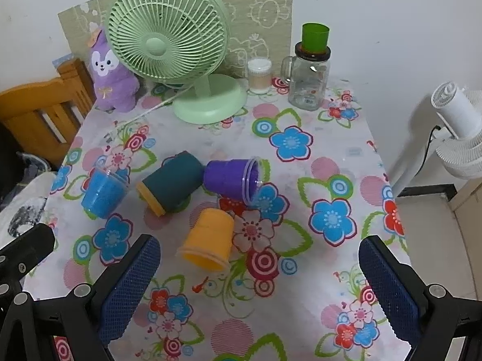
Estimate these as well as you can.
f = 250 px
<question>If something struck the white fan at (474, 152) on its right as seen in the photo, would the white fan at (474, 152) move toward the edge or the middle of the frame?</question>
<answer>the middle</answer>
<question>An arrow in the image starts at the yellow cup and ends at the purple plush toy. Ignoring vertical movement, which way does it point, right or left?</question>
<answer>left</answer>
<question>If a gripper is opened to exactly fit the yellow cup and then used on the green desk fan at (167, 31), would the opening be too wide or too narrow?</question>
<answer>too narrow</answer>
<question>Would 'it's to the left of the purple plush toy' be a correct hint for locating the yellow cup in this photo?</question>
<answer>no</answer>
<question>To lose sight of the white fan at (474, 152) as quickly as possible by panning, which way should the camera go, left or right?</question>
<answer>left</answer>
<question>In a smallest-to-largest lineup, would putting the yellow cup before the green desk fan at (167, 31) be a mistake?</question>
<answer>no</answer>
